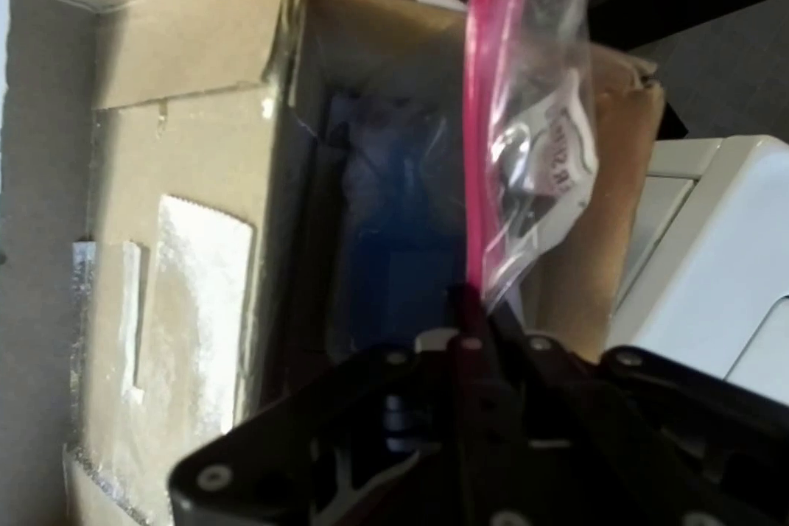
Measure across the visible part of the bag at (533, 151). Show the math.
True size ≈ 3.5 cm
Edge pixels: (463, 154), (595, 150)
Apparent size = √((595 - 463)² + (154 - 150)²) = 132 px
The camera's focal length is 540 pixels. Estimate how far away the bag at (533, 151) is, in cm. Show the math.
Depth = focal length × true size / apparent size = 540 × 3.5 / 132 = 14.3 cm
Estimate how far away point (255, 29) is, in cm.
14.1
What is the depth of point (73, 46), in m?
0.192
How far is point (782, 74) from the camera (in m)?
1.247
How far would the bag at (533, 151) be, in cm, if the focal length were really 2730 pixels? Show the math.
Depth = focal length × true size / apparent size = 2730 × 3.5 / 132 = 72.4 cm
